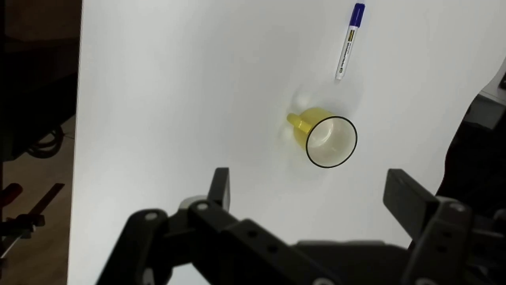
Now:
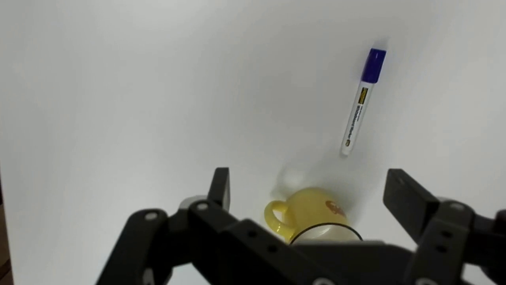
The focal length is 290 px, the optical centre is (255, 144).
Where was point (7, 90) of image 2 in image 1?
[97, 20]
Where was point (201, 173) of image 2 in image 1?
[238, 93]
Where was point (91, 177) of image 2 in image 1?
[153, 95]
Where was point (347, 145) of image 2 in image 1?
[340, 71]
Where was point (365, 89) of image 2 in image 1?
[352, 31]
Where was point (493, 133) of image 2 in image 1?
[429, 67]
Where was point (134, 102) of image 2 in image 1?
[194, 34]
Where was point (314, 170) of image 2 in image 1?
[317, 92]
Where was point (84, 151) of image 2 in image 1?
[151, 73]
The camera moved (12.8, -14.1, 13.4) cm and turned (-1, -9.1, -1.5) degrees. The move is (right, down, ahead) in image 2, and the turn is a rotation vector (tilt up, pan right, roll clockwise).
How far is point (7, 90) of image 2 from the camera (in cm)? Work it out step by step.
Same point in image 1: (97, 20)
Lens distortion: small
Corrected for the turn = (97, 20) rotated by (1, 9.1, 1.5) degrees = (155, 19)
Shift in x = 155 − 7 = 148 px
Pixels from centre = 155 − 255 = -100 px
Depth = (focal length × move right − pixels from centre × move ahead) ÷ shift = (290 × 12.8 − (-100) × 13.4) ÷ 148 = (3712 − (-1340)) ÷ 148 = 5052 ÷ 148 = 34.1 cm
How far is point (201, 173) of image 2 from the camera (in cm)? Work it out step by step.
Same point in image 1: (238, 93)
Lens distortion: small
Corrected for the turn = (238, 93) rotated by (1, 9.1, 1.5) degrees = (286, 88)
Shift in x = 286 − 201 = 85 px
Pixels from centre = 286 − 255 = 31 px
Depth = (focal length × move right − pixels from centre × move ahead) ÷ shift = (290 × 12.8 − 31 × 13.4) ÷ 85 = (3712 − 415.4) ÷ 85 = 3296.6 ÷ 85 = 38.8 cm
